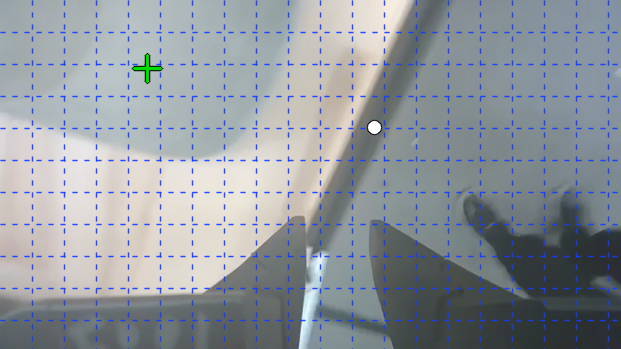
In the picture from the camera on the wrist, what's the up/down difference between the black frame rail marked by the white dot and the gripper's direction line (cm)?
up: 1.6 centimetres
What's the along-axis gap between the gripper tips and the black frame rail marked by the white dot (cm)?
10.7 centimetres
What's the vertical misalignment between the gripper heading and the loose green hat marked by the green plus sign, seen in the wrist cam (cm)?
up: 5.3 centimetres
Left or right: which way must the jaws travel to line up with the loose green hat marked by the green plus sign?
left
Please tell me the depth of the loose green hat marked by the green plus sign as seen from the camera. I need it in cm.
17.6 centimetres
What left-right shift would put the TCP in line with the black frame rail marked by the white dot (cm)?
right: 2.9 centimetres
